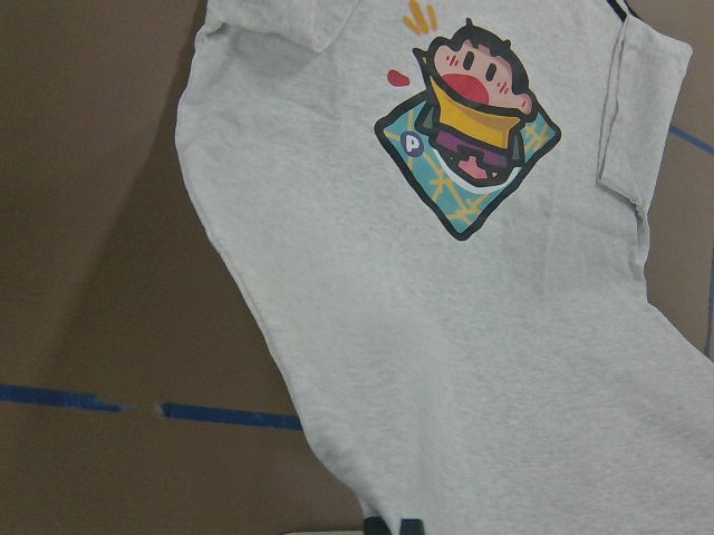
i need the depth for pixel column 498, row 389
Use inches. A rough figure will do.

About 16 inches from the camera.

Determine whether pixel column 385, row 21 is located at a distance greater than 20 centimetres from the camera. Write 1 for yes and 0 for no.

1

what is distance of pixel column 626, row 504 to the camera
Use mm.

Close to 403 millimetres.

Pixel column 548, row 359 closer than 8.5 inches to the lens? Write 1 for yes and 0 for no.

0

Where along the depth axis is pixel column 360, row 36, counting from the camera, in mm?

I'd say 392 millimetres.

